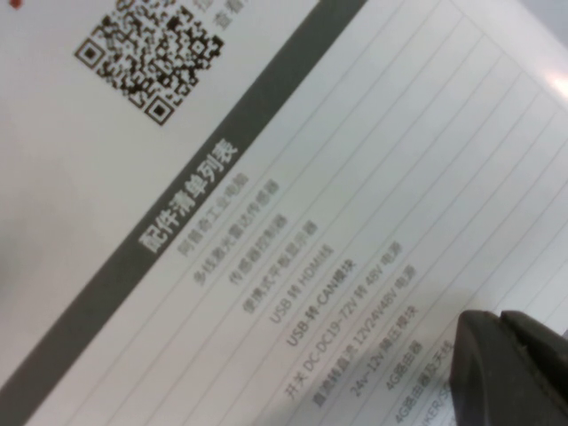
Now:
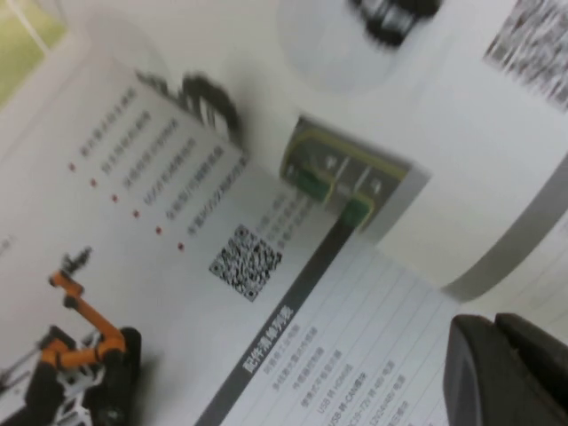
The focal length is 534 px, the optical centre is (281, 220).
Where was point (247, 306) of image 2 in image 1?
[151, 133]
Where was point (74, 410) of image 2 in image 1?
out of view
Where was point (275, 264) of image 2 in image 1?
[209, 57]
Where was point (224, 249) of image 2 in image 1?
[109, 19]
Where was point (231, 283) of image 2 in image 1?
[120, 87]
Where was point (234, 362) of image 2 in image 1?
[124, 233]
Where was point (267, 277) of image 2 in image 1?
[193, 81]
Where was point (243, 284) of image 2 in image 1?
[145, 91]
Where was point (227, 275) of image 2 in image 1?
[113, 70]
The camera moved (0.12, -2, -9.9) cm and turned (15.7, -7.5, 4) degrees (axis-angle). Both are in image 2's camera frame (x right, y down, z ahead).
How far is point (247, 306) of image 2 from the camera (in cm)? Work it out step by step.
Same point in image 1: (151, 133)
Lens distortion: small
With the camera's turn undone = (151, 133) rotated by (-15.7, 7.5, -4) degrees = (223, 287)
Parallax in x = 223 - 247 = -24 px
Pixels from centre = 223 - 281 = -58 px
Depth = (focal length * move right - pixels from centre * move ahead) / parallax = (534 * 0.12 - (-58) * (-9.9)) / (-24) = (64.08 - 574.2) / (-24) = -510.12 / (-24) = 21.3 cm
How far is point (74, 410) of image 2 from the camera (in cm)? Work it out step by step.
Same point in image 1: out of view, so can't triangulate
Depth ~ 20.3 cm
